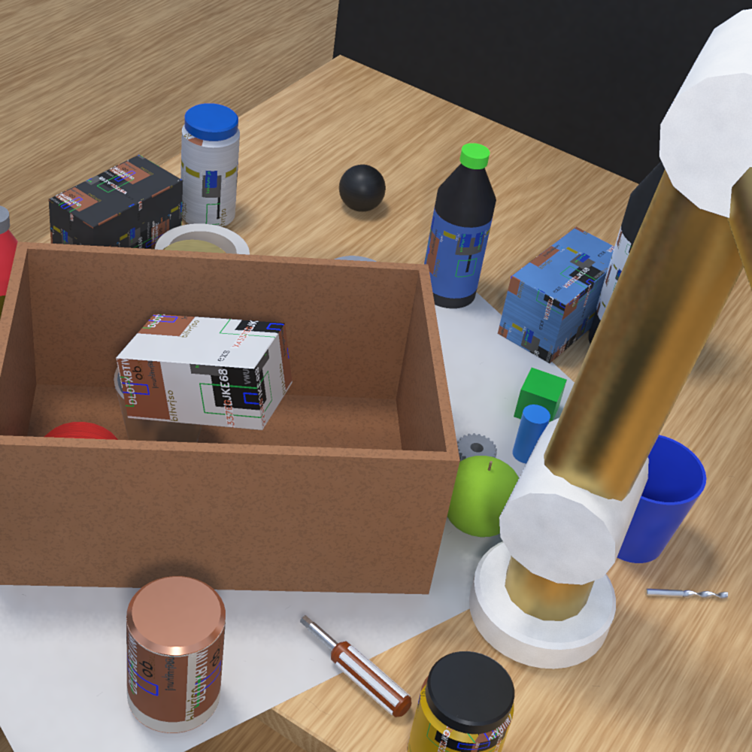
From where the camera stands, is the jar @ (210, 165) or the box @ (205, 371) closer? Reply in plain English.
I'd say the box.

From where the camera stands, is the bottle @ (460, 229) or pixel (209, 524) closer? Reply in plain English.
I'd say pixel (209, 524).

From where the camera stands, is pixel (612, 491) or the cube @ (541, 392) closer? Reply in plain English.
I'd say pixel (612, 491).

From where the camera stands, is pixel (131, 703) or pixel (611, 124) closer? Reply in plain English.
I'd say pixel (131, 703).

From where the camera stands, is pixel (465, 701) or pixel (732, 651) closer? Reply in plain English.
I'd say pixel (465, 701).

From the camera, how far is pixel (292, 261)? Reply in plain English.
The camera is 122.8 cm from pixel (292, 261).

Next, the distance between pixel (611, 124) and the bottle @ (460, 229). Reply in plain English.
My estimate is 40.0 cm.

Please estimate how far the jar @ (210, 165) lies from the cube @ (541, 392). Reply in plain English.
Roughly 45.5 cm in a straight line.

